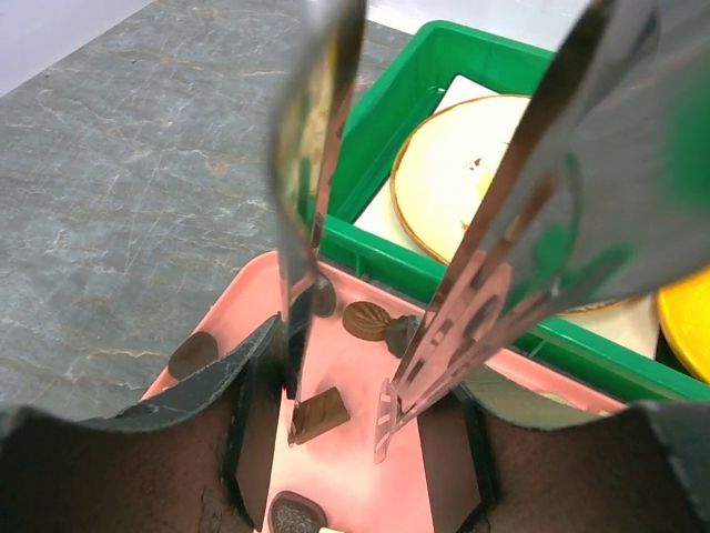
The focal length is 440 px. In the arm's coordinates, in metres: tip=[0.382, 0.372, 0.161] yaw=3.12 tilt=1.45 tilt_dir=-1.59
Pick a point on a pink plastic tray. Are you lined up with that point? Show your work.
Pink plastic tray: pixel (334, 471)
Where the gripper would land if it went straight down: (353, 427)
Offset right in the image ≈ -0.011 m
Offset up in the image ≈ -0.024 m
Image right, in the arm's axes = (cos(yaw), sin(yaw)) = (cos(3.12), sin(3.12)) = (-1.000, 0.022)
Image up, in the arm's axes = (-sin(yaw), cos(yaw)) = (-0.022, -1.000)
Move = offset right × image right + offset up × image up = -0.011 × (-1.000, 0.022) + (-0.024) × (-0.022, -1.000) = (0.012, 0.024) m
Goal = tip + move = (0.382, 0.372) + (0.012, 0.024) = (0.394, 0.396) m
Length of the move = √(0.012² + 0.024²) = 0.027 m
Lined up (within 0.02 m)? 0.027 ≥ 0.02, so no
